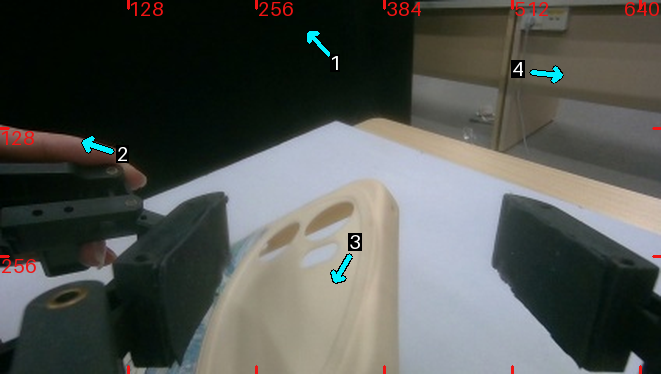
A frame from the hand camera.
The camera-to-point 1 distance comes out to 128 cm.
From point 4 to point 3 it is 172 cm.
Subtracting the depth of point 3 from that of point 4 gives 133 cm.
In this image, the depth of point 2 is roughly 16 cm.
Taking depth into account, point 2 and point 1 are 125 cm apart.
